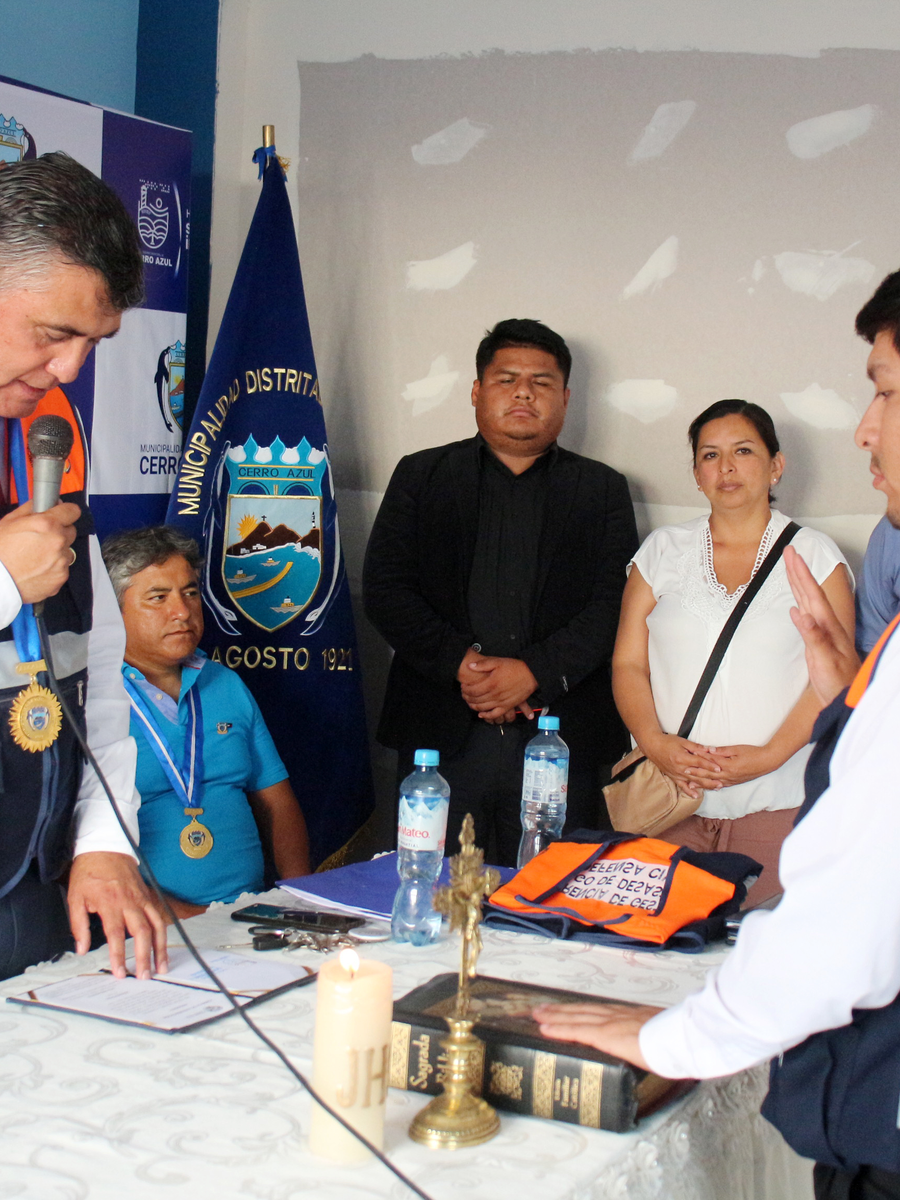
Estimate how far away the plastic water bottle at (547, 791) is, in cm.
268.8
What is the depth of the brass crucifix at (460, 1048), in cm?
131.1
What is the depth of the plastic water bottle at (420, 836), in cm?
205.5
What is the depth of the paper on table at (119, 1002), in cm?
160.3
